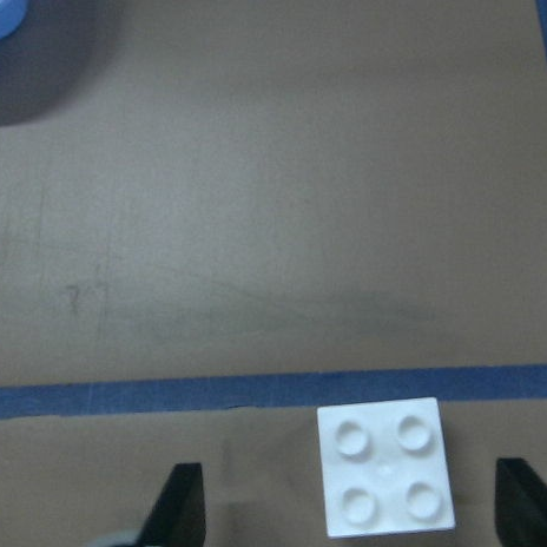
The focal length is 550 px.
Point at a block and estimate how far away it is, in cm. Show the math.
Position in the image: (387, 486)
Endpoints: (380, 402), (391, 532)
Size in pixels = √((391 - 380)² + (532 - 402)²) = 130 px
Real size ≈ 3.2 cm
Distance = focal length × real size / size in pixels = 550 × 3.2 / 130 = 13.5 cm
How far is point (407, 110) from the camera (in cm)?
19.3
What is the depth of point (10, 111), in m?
0.204
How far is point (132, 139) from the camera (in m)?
0.197
